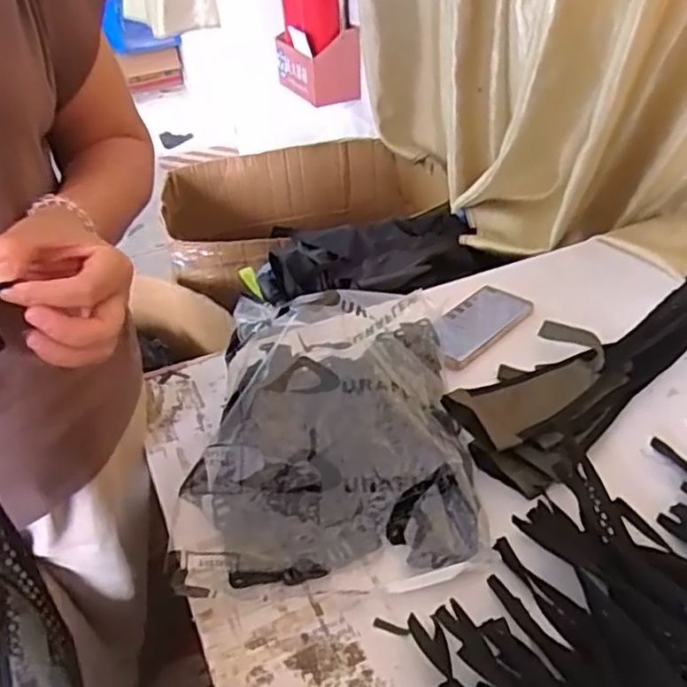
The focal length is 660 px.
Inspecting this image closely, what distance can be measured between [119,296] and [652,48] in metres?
0.883

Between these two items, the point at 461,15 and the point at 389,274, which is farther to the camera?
the point at 461,15

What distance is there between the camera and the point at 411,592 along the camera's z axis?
1.739 feet

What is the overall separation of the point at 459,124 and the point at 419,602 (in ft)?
3.706

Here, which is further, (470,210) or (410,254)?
(470,210)

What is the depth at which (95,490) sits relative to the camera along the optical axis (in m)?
0.631

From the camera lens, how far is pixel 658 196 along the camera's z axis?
104.5 cm

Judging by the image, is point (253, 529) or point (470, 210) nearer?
point (253, 529)

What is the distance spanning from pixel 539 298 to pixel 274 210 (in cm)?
110.3

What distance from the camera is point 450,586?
530 millimetres

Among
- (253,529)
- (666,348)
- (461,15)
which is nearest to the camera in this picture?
(253,529)

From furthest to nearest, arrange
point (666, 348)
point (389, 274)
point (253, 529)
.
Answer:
point (389, 274) > point (666, 348) > point (253, 529)

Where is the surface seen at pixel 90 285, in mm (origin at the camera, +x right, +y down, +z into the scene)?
(-147, -34, 384)

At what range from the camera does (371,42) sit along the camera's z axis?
5.657 ft

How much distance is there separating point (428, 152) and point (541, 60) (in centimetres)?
59.6

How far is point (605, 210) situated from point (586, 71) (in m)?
0.234

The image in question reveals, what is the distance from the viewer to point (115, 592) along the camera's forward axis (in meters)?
0.741

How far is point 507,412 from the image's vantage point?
62.7 centimetres

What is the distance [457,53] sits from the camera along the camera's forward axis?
4.368 feet

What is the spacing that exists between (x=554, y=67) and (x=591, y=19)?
0.087 metres

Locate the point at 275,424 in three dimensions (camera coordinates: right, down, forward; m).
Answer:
(-0.061, 0.073, 0.595)

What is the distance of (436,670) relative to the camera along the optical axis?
0.484 meters

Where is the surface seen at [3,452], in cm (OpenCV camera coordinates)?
(-26.0, 8.4, 50.3)
